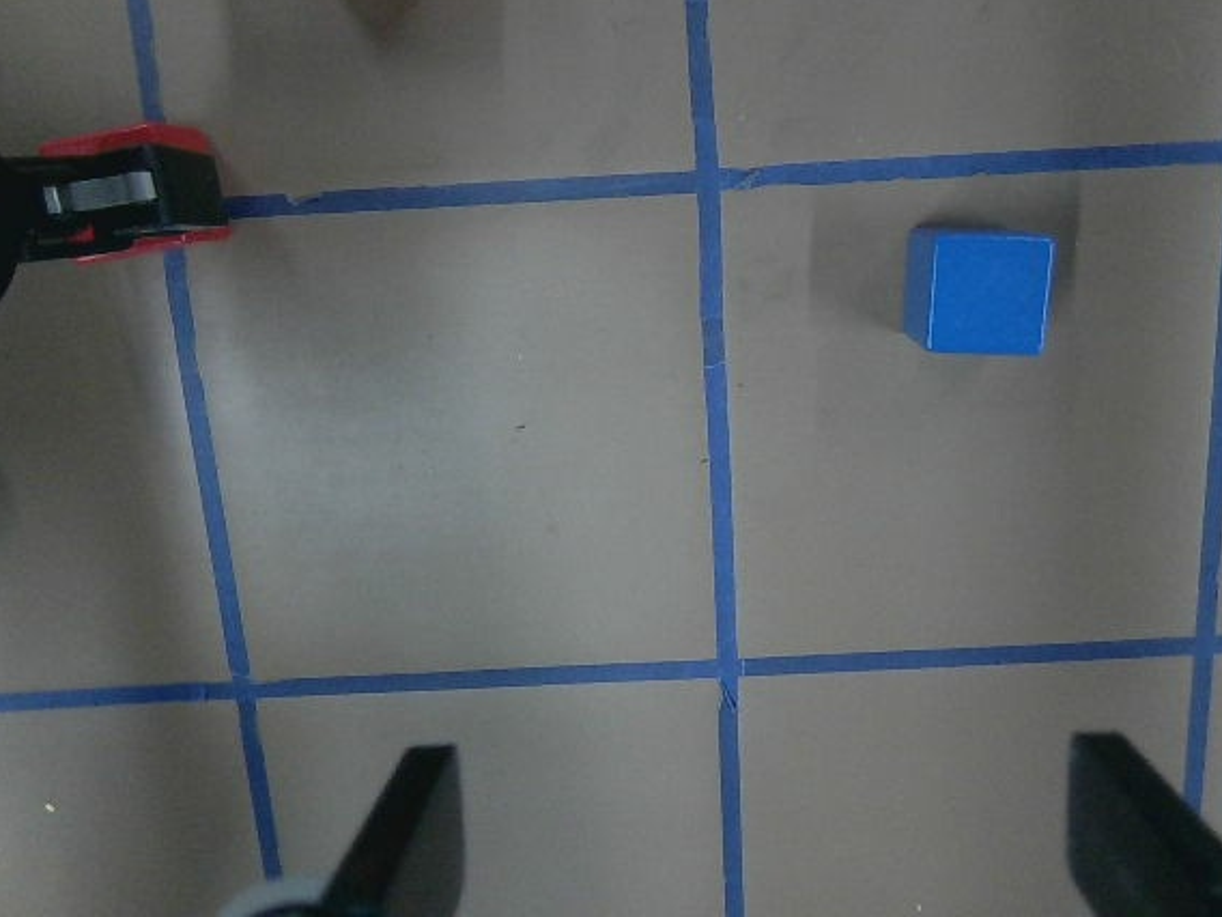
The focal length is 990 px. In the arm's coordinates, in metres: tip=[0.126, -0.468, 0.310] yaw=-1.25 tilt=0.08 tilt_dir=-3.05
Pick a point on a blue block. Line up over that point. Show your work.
Blue block: pixel (977, 283)
Going straight down, the gripper lands at: (723, 412)
Error right in the image: about 0.104 m
Error up in the image: about 0.062 m
Image right, in the arm's axes = (cos(yaw), sin(yaw)) = (cos(-1.25), sin(-1.25)) = (0.315, -0.949)
Image up, in the arm's axes = (-sin(yaw), cos(yaw)) = (0.949, 0.315)
Move = error right * image right + error up * image up = 0.104 * (0.315, -0.949) + 0.062 * (0.949, 0.315) = (0.092, -0.079) m
Goal = tip + move = (0.126, -0.468) + (0.092, -0.079) = (0.218, -0.547) m
Distance to move = sqrt(0.092^2 + (-0.079)^2) = 0.121 m
Lined up already (within 0.02 m)? 0.121 >= 0.02, so no
